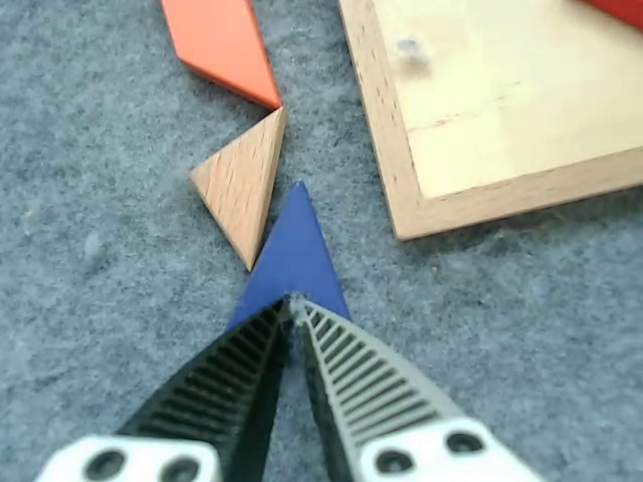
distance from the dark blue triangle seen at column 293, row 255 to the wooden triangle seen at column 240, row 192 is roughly 24 millimetres
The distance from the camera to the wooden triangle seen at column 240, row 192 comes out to 131 millimetres.
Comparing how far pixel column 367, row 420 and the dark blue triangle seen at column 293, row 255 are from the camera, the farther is the dark blue triangle seen at column 293, row 255.
